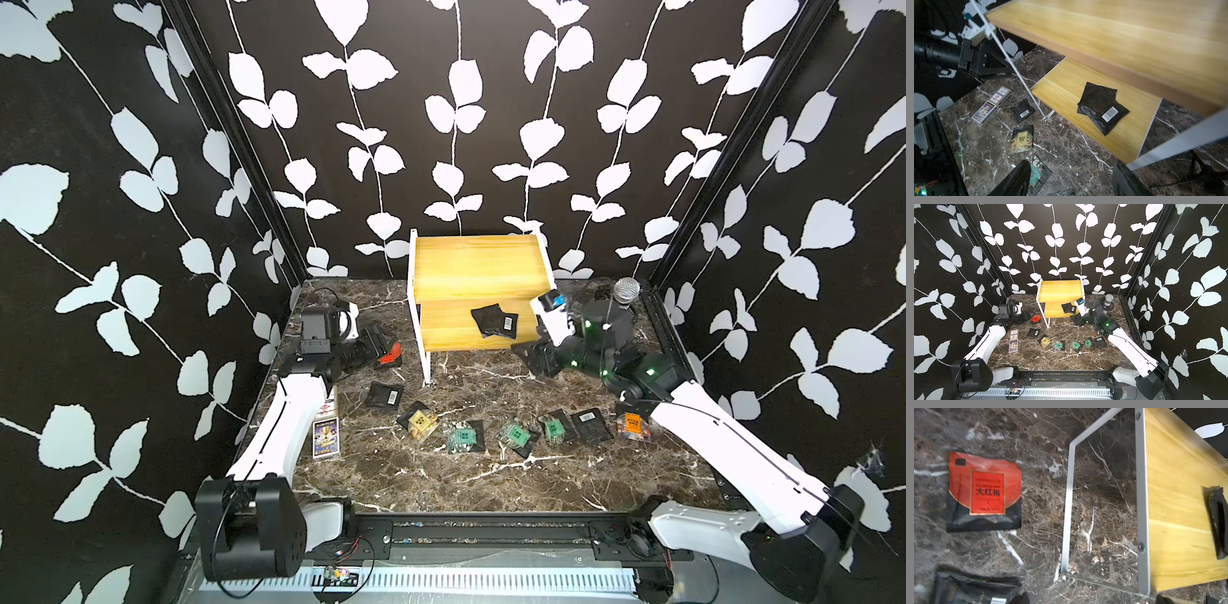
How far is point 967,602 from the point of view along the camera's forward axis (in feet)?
0.73

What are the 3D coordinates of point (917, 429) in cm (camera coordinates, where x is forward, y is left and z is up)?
(22.9, 16.3, 7.9)

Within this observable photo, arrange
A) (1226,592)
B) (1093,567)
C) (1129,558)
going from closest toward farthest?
(1093,567) < (1129,558) < (1226,592)

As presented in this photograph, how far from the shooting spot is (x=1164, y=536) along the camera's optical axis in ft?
0.56

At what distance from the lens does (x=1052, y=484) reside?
302 mm

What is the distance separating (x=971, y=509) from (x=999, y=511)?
30 millimetres

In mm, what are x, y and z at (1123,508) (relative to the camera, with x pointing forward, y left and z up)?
(377, -110, -4)

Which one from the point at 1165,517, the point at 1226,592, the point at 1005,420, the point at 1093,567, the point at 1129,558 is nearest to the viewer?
the point at 1165,517

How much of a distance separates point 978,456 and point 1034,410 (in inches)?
4.59

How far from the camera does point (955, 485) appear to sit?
0.23 metres

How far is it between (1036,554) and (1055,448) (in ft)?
0.52

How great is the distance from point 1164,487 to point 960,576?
9.33 inches

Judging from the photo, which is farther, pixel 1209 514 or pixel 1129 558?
pixel 1129 558

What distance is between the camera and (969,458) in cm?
24.5

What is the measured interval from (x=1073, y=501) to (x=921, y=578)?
0.20 m

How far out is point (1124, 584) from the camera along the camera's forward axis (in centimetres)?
35.0

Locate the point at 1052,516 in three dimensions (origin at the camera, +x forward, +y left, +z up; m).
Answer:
(0.294, 0.026, -0.014)

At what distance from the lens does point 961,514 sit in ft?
0.77

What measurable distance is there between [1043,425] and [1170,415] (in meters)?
0.19

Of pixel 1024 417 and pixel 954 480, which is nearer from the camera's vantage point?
pixel 954 480

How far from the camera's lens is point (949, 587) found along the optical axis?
0.22m

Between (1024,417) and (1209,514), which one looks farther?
(1024,417)

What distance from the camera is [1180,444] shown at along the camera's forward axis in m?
0.22
